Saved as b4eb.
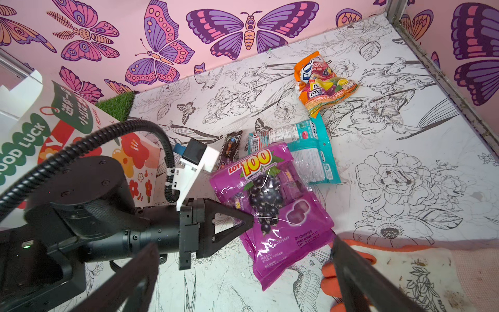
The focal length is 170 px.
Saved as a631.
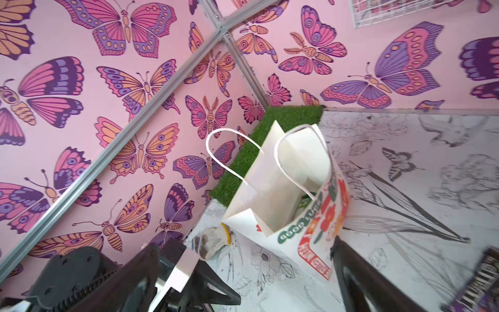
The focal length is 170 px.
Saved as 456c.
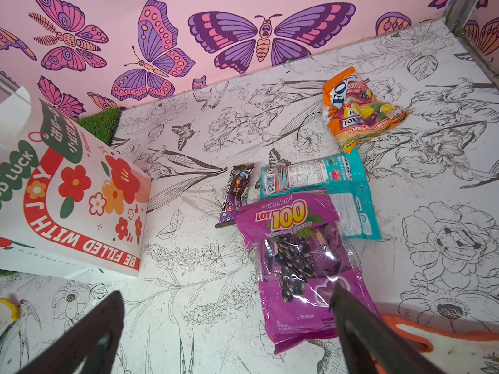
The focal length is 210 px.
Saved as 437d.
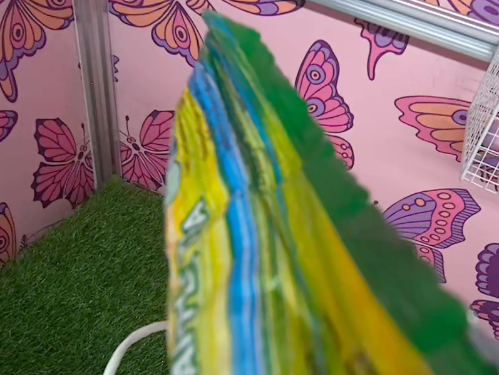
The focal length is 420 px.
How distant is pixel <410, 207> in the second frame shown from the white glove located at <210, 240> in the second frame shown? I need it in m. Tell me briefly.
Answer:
The distance is about 0.557 m.
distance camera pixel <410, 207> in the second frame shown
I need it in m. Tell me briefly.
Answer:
The depth is 0.375 m.
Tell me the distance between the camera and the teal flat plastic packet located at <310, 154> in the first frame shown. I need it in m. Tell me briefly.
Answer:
About 0.329 m.
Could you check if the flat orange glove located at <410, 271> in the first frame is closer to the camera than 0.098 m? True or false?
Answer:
False.
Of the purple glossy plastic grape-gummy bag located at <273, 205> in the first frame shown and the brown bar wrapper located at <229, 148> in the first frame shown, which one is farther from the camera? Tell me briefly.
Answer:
I think the brown bar wrapper.
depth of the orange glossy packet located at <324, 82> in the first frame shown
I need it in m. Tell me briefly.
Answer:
Estimated at 0.379 m.
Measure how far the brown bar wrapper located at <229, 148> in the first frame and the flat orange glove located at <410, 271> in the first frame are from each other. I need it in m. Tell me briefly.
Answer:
Looks like 0.332 m.
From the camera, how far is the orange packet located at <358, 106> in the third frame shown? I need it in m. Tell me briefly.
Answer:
About 0.369 m.
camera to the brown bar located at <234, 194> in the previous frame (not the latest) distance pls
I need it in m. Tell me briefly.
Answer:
Depth: 0.381 m.
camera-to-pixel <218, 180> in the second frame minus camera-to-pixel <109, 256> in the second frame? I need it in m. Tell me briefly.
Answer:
About 0.226 m.
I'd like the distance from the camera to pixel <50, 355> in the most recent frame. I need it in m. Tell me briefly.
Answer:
0.536 m.
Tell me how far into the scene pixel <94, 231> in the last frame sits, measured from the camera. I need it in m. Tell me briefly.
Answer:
It's 0.687 m away.
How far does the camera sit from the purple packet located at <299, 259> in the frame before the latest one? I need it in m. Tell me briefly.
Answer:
About 0.255 m.
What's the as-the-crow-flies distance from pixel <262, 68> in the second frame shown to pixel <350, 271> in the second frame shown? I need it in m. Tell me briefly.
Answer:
0.768 m
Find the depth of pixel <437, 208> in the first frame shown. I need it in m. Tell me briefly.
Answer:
0.261 m from the camera.
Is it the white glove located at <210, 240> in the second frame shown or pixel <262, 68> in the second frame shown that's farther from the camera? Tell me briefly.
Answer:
pixel <262, 68> in the second frame shown
